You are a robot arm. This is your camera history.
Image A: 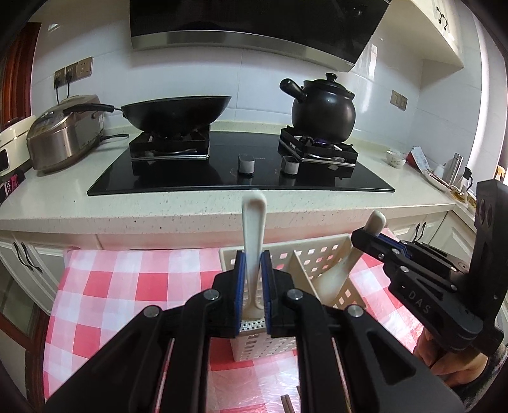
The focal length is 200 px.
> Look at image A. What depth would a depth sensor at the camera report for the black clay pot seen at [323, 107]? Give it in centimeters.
approximately 47.8 centimeters
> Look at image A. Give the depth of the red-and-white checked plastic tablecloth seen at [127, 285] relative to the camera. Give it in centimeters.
approximately 26.3 centimeters
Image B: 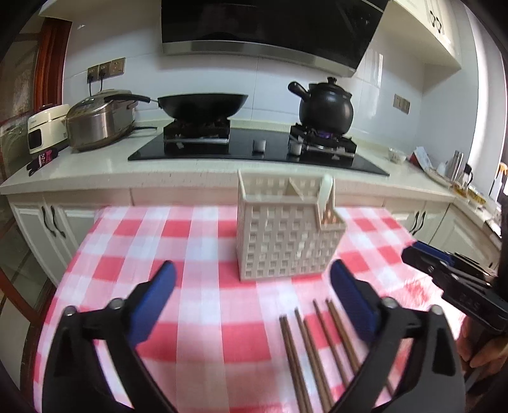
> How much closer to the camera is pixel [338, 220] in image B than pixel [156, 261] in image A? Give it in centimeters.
5.0 centimeters
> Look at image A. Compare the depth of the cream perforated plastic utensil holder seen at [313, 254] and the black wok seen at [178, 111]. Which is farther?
the black wok
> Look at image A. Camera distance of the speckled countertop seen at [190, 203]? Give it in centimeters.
approximately 31.7 centimeters
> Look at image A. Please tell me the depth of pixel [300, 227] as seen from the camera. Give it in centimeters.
approximately 37.9 centimeters
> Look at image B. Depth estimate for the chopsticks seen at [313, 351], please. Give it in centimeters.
approximately 18.9 centimeters
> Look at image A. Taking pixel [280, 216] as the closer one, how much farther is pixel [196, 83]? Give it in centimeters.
approximately 31.7 centimeters
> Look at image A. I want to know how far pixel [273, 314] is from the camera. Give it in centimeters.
approximately 6.8 centimeters
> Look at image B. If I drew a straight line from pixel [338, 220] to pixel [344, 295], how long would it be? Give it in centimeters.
approximately 19.5 centimeters
